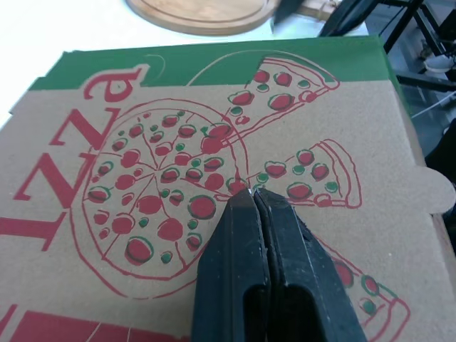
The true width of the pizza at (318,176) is 3.7 centimeters.
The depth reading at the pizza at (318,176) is 11.1 centimeters.
